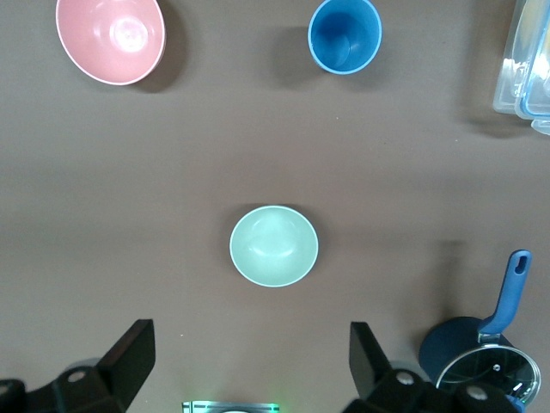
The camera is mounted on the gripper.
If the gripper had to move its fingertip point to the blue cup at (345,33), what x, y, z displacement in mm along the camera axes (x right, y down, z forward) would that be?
(106, -303, 299)

